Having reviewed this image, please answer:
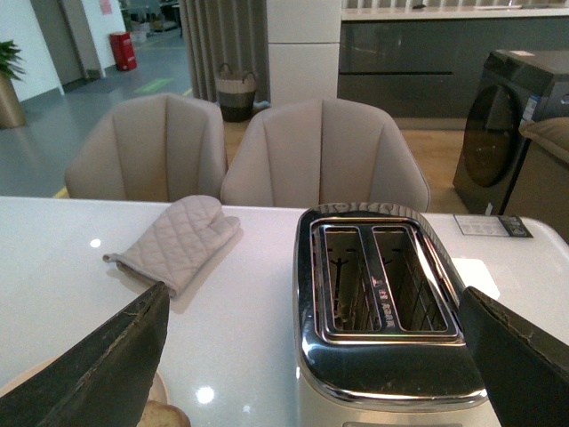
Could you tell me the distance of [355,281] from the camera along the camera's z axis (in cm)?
41.2

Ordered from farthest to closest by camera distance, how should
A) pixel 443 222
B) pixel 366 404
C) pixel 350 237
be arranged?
pixel 443 222 > pixel 350 237 > pixel 366 404

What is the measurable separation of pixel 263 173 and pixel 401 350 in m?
0.676

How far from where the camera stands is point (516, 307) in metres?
0.544

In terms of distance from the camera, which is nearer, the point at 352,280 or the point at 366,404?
the point at 366,404

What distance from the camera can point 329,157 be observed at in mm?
909

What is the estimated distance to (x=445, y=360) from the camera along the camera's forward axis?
0.251 meters

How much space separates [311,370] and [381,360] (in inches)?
2.00

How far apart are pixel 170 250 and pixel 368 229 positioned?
36.8 cm

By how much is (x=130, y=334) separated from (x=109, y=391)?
1.1cm

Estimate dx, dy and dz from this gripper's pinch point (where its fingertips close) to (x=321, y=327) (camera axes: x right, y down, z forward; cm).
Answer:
(2.1, 6.4, 17.8)

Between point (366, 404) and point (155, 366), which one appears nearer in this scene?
point (155, 366)

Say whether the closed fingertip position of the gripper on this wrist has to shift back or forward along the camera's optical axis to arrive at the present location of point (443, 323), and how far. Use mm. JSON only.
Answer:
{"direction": "forward", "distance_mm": 190}

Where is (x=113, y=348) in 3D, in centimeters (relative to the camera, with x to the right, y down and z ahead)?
(-3.5, 2.7, 7.2)

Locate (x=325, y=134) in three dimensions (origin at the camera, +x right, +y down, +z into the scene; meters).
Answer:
(0.105, -0.210, 0.901)

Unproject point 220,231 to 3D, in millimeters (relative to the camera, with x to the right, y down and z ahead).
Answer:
(-121, 27, 668)

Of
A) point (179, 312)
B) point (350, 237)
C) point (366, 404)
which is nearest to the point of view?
point (366, 404)

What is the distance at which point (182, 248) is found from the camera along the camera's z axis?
61.9 cm

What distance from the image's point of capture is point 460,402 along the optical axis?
9.06 inches

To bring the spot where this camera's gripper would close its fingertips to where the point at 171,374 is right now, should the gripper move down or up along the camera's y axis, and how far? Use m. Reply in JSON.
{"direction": "down", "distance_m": 0.181}

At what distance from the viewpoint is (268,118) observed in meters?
0.886

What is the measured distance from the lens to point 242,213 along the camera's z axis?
2.552 ft

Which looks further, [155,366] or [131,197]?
[131,197]

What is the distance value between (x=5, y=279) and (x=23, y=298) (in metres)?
0.074

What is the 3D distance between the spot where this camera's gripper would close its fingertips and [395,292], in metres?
0.362

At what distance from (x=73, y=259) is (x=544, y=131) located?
166.5 centimetres

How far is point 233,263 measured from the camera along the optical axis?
63.3cm
